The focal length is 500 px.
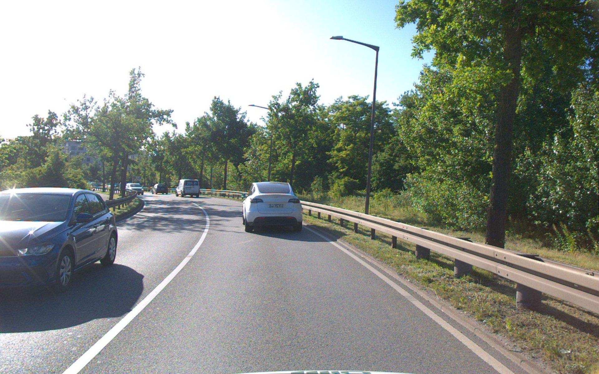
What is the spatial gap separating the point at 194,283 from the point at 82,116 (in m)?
22.6

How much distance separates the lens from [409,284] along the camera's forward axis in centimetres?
777

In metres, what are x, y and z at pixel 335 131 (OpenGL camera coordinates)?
(3.66, 5.87, -58.72)

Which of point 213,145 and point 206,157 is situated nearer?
point 213,145

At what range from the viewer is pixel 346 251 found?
37.9 feet

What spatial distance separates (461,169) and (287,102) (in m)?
14.7

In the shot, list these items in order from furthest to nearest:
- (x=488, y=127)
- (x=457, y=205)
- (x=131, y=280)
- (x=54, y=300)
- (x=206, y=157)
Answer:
1. (x=206, y=157)
2. (x=457, y=205)
3. (x=488, y=127)
4. (x=131, y=280)
5. (x=54, y=300)

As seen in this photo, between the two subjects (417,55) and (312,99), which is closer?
(417,55)

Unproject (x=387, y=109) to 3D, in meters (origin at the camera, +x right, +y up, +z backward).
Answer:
(9.32, 8.03, -56.74)

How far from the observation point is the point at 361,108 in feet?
194

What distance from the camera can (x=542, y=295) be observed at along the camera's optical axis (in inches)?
233

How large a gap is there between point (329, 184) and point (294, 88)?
2450 cm

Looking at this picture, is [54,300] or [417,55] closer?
[54,300]

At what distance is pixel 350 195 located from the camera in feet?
146

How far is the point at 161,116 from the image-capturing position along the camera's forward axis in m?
39.4

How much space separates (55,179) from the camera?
2926 cm

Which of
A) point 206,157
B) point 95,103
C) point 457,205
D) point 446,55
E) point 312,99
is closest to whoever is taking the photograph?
point 446,55

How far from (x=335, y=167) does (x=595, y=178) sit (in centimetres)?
4915

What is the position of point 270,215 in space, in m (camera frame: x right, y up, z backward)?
(-1.05, -0.94, -15.70)

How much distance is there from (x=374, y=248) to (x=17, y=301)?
7.21m

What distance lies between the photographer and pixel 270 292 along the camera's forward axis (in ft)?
23.4

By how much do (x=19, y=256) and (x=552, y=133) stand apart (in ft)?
56.3

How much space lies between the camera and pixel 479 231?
1821 cm
